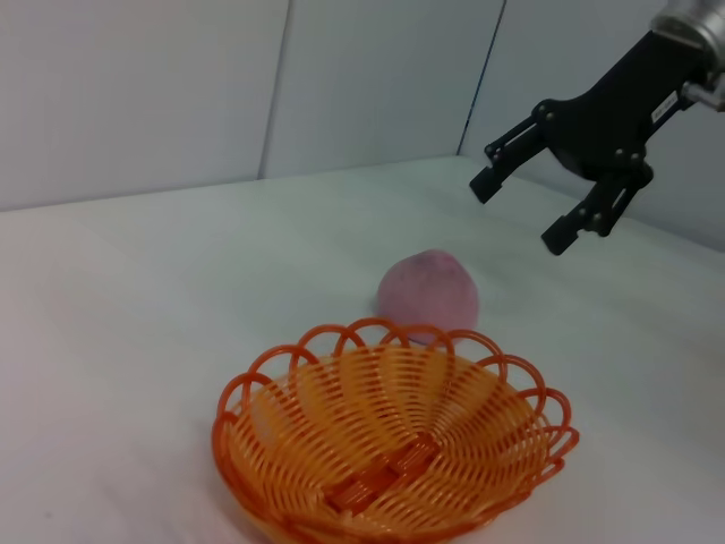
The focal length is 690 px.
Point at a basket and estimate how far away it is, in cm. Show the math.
Pixel: (391, 441)
Edges: (213, 431), (576, 431)
Apparent size = 576 − 213 = 363 px
Real size ≈ 15.5 cm
Distance = focal length × real size / apparent size = 690 × 15.5 / 363 = 29.5 cm
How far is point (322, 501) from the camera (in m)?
0.280
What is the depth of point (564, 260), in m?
0.632
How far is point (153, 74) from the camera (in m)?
0.505
